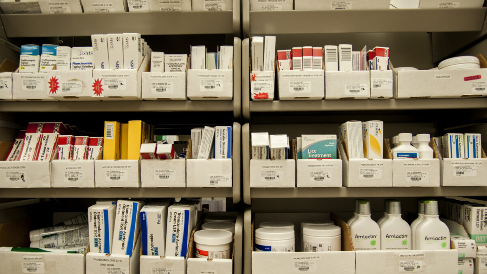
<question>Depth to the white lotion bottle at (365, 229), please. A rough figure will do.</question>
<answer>80 centimetres</answer>
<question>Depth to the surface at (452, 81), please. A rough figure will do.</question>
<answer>80 centimetres</answer>
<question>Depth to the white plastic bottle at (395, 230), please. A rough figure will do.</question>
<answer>81 centimetres</answer>
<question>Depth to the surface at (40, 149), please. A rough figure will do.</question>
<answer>84 centimetres</answer>
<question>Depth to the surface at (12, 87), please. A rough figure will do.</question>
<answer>82 centimetres</answer>
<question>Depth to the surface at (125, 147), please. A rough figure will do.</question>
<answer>84 centimetres</answer>
